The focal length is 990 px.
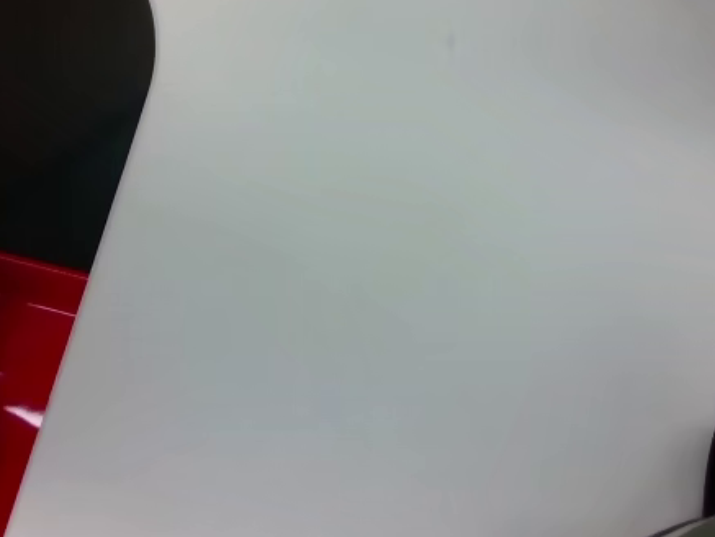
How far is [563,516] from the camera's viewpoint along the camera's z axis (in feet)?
0.689

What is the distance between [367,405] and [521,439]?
0.034 metres

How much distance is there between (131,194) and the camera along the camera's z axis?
23.3 centimetres

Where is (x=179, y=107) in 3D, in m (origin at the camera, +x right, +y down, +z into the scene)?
(-0.043, -0.039, 0.239)

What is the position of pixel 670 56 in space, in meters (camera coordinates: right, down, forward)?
(0.076, -0.051, 0.243)

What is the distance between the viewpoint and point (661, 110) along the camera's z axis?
0.238m

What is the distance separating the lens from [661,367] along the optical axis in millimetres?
220

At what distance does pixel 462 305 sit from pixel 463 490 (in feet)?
0.133

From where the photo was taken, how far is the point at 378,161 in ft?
0.769

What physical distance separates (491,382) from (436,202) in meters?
0.044

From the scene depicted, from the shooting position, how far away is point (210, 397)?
218 mm

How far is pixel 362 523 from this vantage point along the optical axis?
210 mm

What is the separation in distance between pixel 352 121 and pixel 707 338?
9.4 centimetres

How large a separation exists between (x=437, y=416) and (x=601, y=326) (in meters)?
0.042

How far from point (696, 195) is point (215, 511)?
130 millimetres

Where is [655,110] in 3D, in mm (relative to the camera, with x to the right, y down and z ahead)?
(71, -38, 238)

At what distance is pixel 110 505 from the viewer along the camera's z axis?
211 mm

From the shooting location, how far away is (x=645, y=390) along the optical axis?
8.59 inches
